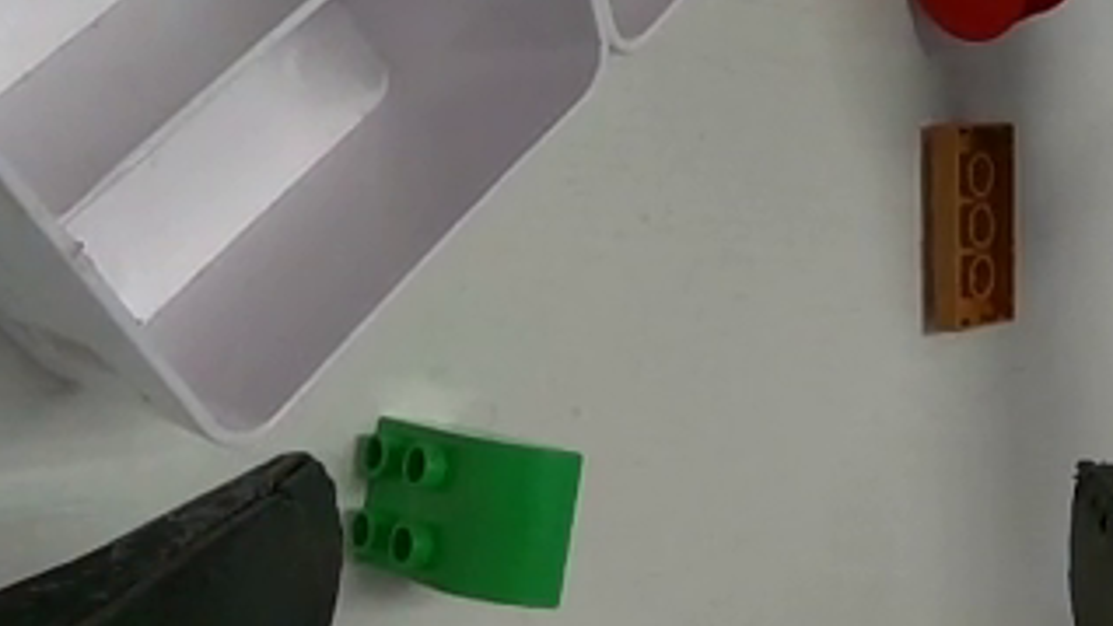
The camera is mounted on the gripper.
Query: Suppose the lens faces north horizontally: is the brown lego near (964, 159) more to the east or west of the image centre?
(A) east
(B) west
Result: (A)
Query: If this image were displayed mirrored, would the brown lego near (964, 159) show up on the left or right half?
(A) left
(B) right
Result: (A)
